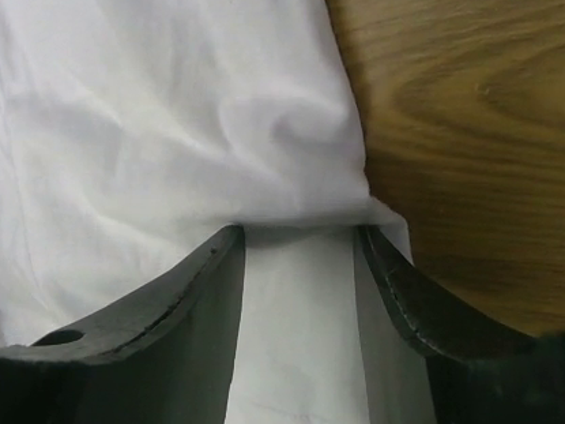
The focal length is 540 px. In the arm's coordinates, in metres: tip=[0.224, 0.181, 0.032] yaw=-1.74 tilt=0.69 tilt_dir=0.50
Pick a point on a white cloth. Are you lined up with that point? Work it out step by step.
White cloth: at (113, 83)
Going straight down, the gripper lands at: (304, 230)
Gap right in the image: about -0.065 m
Gap up in the image: about 0.037 m
Image right, in the arm's axes = (cos(yaw), sin(yaw)) = (cos(-1.74), sin(-1.74)) = (-0.168, -0.986)
Image up, in the arm's axes = (-sin(yaw), cos(yaw)) = (0.986, -0.168)
Move = gap right * image right + gap up * image up = -0.065 * (-0.168, -0.986) + 0.037 * (0.986, -0.168) = (0.047, 0.058) m
Goal = tip + move = (0.224, 0.181) + (0.047, 0.058) = (0.271, 0.239) m
Distance to move = sqrt(0.047^2 + 0.058^2) = 0.075 m
Lined up (within 0.02 m)? 0.075 >= 0.02, so no
